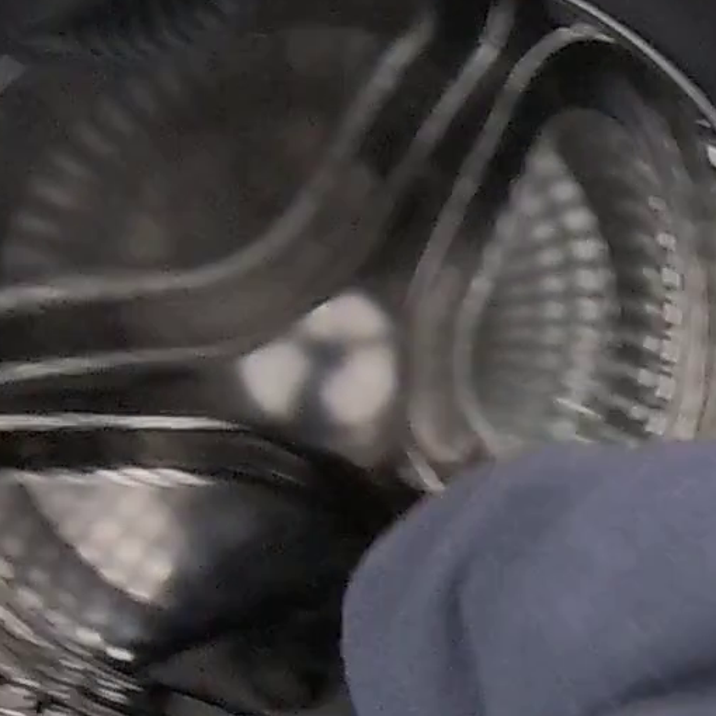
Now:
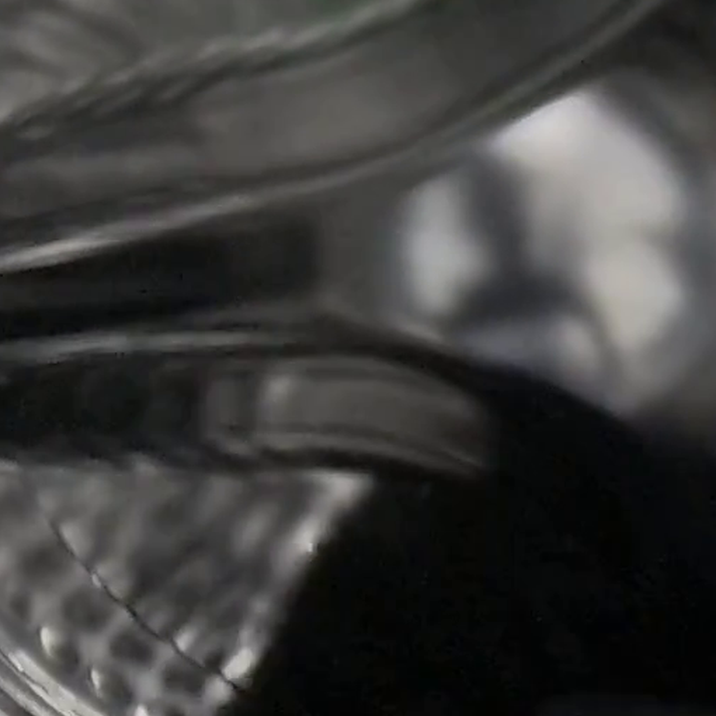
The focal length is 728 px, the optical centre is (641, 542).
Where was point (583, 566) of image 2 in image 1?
[335, 530]
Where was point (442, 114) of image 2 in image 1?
[273, 306]
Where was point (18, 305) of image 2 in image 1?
[31, 392]
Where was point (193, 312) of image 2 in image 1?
[138, 401]
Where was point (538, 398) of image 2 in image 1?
[309, 448]
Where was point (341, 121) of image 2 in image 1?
[216, 317]
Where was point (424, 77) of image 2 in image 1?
[254, 299]
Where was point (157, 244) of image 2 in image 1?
[122, 367]
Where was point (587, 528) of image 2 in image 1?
[336, 510]
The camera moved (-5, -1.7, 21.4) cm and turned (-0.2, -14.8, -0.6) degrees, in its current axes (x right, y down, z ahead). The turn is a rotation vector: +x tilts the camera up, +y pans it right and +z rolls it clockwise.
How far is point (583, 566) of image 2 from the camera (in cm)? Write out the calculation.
Match in image 1: (335, 530)
Lens distortion: too large to triangulate
Depth ≈ 22.1 cm
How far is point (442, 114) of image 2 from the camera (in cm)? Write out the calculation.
Match in image 1: (273, 306)
Lens distortion: too large to triangulate
Depth ≈ 14.7 cm
